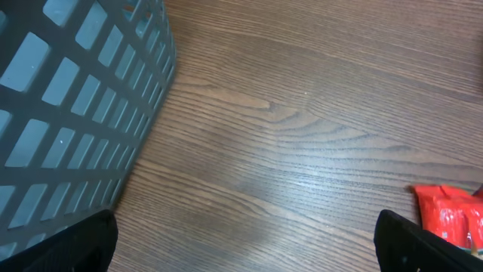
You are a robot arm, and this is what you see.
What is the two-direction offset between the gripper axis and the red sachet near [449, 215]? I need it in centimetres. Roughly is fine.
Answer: Right: 22cm, down: 12cm.
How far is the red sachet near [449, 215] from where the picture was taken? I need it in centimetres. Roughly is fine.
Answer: Approx. 26cm.
